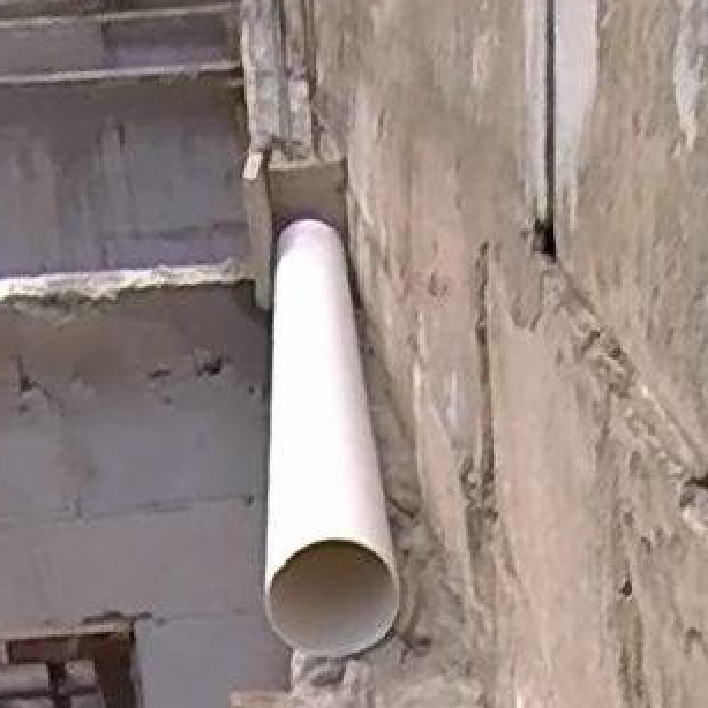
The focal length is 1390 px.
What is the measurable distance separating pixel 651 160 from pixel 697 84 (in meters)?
0.051

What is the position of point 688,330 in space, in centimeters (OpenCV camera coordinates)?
(8.0, -0.5, 33.6)

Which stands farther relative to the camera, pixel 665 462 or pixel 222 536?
pixel 222 536

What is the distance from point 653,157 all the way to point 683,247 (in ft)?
0.127

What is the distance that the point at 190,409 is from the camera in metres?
2.110

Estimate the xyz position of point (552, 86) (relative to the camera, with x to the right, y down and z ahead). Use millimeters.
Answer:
(71, -96, 507)

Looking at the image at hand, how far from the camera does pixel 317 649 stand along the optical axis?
3.039 ft

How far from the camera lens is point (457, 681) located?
2.941 feet

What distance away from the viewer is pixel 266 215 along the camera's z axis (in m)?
1.843

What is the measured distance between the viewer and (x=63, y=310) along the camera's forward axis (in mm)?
2002

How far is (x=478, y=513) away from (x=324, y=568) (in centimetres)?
12.4

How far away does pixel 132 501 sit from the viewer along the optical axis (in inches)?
85.07

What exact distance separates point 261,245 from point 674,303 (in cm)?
151.5

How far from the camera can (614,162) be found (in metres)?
0.411

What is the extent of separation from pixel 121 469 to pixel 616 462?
1802mm

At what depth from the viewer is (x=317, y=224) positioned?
1826 mm

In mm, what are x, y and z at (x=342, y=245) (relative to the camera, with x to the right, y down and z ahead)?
(-16, -142, 1841)

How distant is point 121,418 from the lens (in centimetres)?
212.9

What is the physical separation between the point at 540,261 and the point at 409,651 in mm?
466
